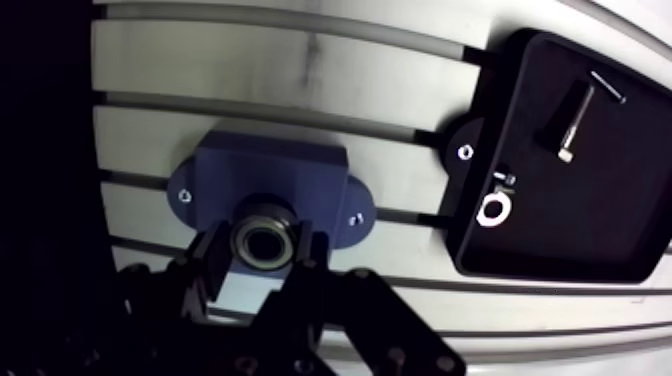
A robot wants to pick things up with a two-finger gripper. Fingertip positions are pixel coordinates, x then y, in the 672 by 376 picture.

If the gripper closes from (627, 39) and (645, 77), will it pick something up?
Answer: No

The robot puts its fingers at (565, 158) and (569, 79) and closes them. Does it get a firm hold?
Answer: No

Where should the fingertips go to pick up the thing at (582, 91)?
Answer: [[549, 98], [588, 134]]

